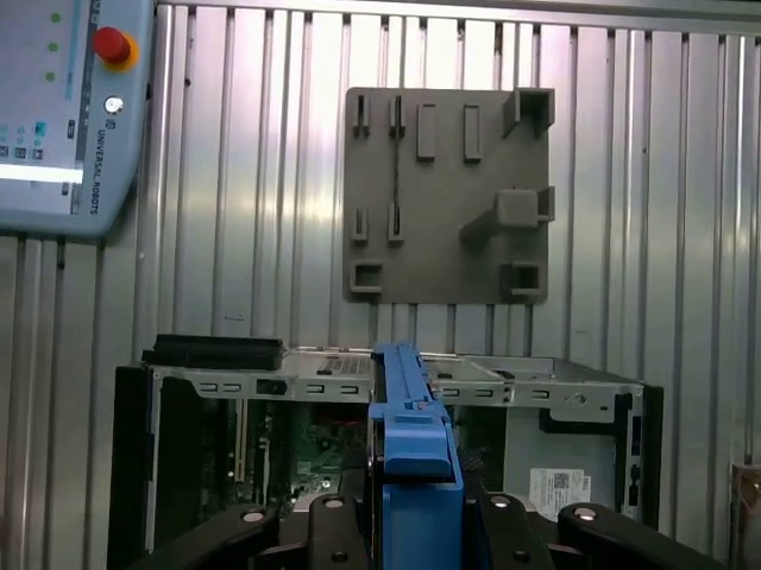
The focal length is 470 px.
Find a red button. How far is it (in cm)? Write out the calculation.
Position in the image: (109, 42)
Opposite edges: (111, 27), (111, 63)
Apparent size = 63 − 27 = 36 px
Real size ≈ 3.0 cm
Depth = focal length × real size ÷ apparent size = 470 × 3.0 ÷ 36 = 39.2 cm
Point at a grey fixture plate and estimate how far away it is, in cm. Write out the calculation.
Position in the image: (450, 196)
Opposite edges: (448, 303), (449, 90)
Apparent size = √((449 − 448)² + (303 − 90)²) = 213 px
Real size ≈ 21.6 cm
Depth = focal length × real size ÷ apparent size = 470 × 21.6 ÷ 213 = 47.7 cm
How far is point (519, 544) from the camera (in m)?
0.096
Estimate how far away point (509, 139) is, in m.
0.480
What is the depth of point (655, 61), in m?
0.495
